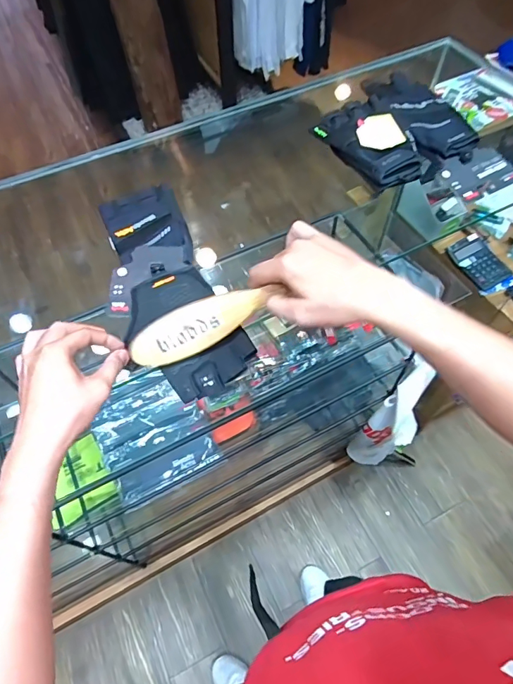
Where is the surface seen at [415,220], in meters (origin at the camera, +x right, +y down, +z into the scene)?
(0.407, -0.310, 1.118)

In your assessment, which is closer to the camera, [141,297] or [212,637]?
[141,297]

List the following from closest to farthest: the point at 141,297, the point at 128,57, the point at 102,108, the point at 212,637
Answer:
1. the point at 141,297
2. the point at 212,637
3. the point at 128,57
4. the point at 102,108

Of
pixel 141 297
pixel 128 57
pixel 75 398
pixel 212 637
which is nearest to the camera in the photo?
pixel 75 398

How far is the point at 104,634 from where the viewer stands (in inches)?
51.60

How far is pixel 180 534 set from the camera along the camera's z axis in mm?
1402

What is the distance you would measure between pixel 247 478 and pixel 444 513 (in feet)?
2.238

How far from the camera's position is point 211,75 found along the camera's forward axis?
7.885 ft

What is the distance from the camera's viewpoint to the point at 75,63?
227.4cm

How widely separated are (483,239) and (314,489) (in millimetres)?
966

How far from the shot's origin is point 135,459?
3.416 feet

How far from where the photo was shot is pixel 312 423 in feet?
5.141

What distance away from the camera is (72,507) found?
112.8cm

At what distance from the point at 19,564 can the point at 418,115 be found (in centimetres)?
73.6

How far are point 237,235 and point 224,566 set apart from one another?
138.7cm

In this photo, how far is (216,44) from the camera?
223.9 cm

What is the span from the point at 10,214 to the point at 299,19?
5.649 feet

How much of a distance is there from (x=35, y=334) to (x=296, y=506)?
126.6 centimetres

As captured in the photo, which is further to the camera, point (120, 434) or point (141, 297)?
point (120, 434)

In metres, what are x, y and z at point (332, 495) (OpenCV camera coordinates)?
(0.267, 0.542, 1.524)

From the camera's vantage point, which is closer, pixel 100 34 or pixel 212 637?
pixel 212 637

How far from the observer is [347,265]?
413 millimetres

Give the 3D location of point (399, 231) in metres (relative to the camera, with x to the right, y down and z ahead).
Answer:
(0.386, -0.299, 1.181)
